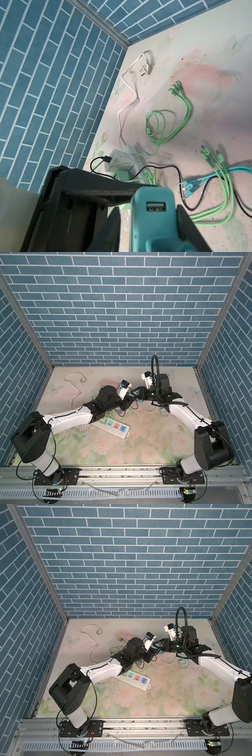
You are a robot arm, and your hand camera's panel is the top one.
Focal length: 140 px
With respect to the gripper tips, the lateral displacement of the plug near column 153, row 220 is 0.5 centimetres to the right.
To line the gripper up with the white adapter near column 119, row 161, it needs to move 6.1 centimetres to the left.
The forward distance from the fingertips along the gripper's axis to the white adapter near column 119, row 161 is 22.0 centimetres.
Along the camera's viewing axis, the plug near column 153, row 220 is 8.1 centimetres out.
